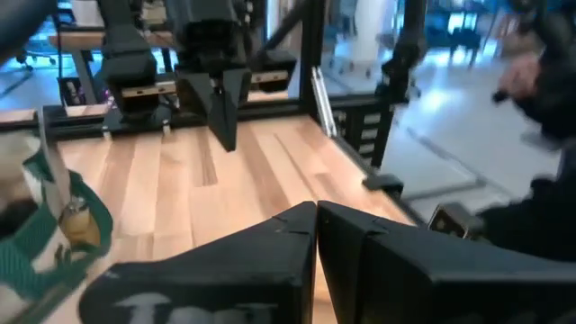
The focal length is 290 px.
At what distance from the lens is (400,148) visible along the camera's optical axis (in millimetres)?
2341

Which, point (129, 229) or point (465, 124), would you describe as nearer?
point (129, 229)

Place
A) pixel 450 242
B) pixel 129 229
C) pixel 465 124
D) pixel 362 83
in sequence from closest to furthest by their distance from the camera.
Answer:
1. pixel 450 242
2. pixel 129 229
3. pixel 465 124
4. pixel 362 83

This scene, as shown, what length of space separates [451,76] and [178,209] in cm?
462.1

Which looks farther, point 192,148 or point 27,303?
point 192,148

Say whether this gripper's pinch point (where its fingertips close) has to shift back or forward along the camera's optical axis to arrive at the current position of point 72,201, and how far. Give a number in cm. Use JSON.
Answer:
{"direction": "forward", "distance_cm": 11.7}

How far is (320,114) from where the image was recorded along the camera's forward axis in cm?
61.8

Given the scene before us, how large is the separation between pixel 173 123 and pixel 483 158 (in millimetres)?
2366

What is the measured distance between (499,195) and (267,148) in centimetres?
190.3

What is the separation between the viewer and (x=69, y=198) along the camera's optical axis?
226 millimetres

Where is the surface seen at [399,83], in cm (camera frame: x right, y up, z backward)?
(27.0, 20.2, -71.8)

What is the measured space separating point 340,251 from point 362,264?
0.01 metres

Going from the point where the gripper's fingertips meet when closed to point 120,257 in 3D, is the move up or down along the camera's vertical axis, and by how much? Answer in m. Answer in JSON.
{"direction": "down", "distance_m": 0.084}

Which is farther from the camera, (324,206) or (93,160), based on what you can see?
(93,160)

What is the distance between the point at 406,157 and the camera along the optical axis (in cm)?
221.8

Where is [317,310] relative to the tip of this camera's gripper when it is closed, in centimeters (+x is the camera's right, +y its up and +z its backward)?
(1.6, -11.9, -16.6)

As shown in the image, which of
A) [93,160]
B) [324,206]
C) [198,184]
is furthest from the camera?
[93,160]

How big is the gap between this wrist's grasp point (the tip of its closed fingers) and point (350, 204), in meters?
0.31

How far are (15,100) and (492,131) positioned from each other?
14.730ft

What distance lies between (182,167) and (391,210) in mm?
329

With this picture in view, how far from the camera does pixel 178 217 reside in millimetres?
377

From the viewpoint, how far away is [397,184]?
0.44 meters

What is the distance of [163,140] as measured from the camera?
553mm

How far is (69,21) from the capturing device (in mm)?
1705

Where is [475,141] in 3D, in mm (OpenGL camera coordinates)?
(1577, 198, -2455)

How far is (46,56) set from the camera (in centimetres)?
357.5

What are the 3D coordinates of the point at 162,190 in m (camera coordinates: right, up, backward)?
(-0.186, -0.037, -0.424)
